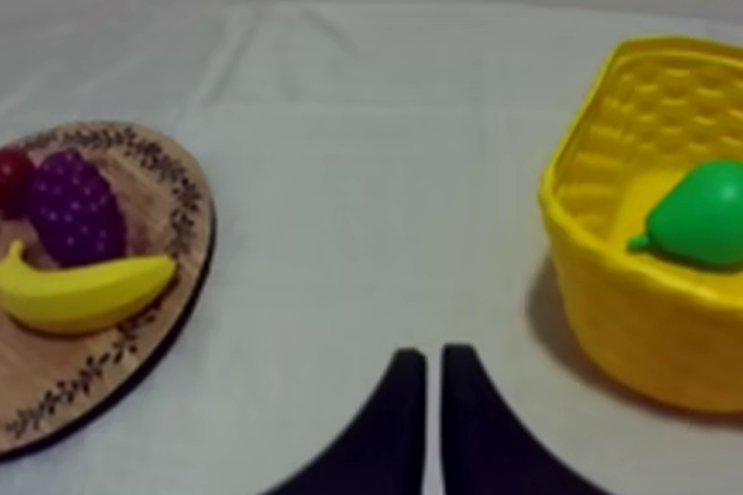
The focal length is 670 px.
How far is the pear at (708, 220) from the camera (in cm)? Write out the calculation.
Actual span: about 6.8 cm
Opposite edges: (691, 262), (734, 160)
Span in pixels = sqrt((734 - 691)^2 + (262 - 160)^2) = 111 px
Depth = focal length * actual span / span in pixels = 670 * 6.8 / 111 = 41.0 cm
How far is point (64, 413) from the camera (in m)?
0.305
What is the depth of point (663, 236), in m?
0.400
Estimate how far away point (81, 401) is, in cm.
31.1
